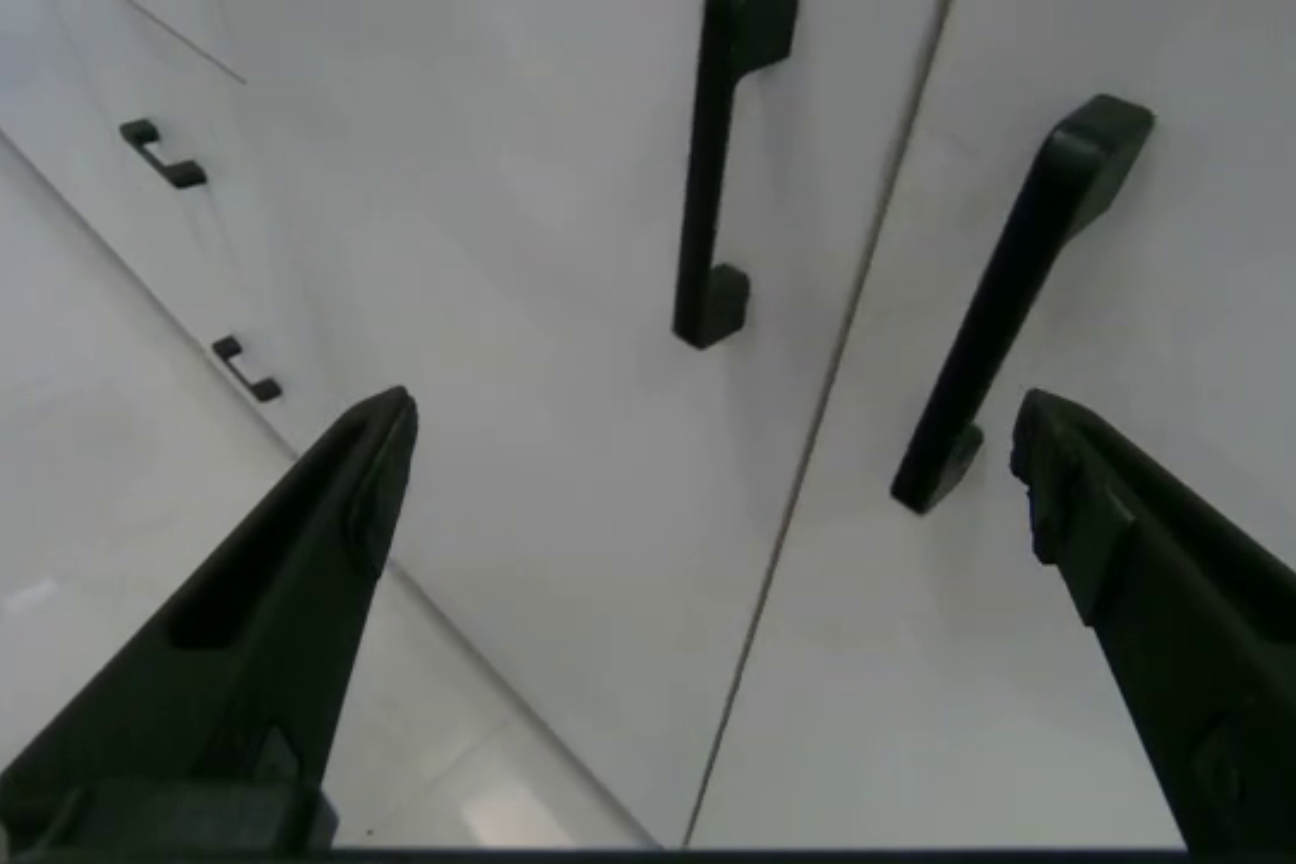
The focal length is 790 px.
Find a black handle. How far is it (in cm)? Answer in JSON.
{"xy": [1088, 152], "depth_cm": 12.2}
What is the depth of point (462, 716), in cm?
73.2
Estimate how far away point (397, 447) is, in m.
0.113
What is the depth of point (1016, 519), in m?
0.190
